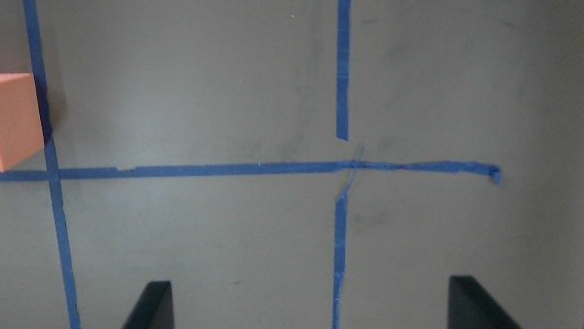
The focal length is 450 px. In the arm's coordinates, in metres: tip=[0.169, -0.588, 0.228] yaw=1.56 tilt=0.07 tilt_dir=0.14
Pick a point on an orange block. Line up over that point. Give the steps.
Orange block: pixel (0, 117)
Going straight down, the gripper lands at: (287, 149)
Error right in the picture ≈ -0.204 m
Error up in the picture ≈ 0.041 m
Picture right, in the arm's axes = (cos(yaw), sin(yaw)) = (cos(1.56), sin(1.56)) = (0.011, 1.000)
Picture up, in the arm's axes = (-sin(yaw), cos(yaw)) = (-1.000, 0.011)
Move = error right · picture right + error up · picture up = -0.204 · (0.011, 1.000) + 0.041 · (-1.000, 0.011) = (-0.043, -0.204) m
Goal = tip + move = (0.169, -0.588) + (-0.043, -0.204) = (0.126, -0.792) m
Length of the move = √((-0.043)² + (-0.204)²) = 0.208 m
Lined up to begin with (within 0.02 m)? 0.208 ≥ 0.02, so no
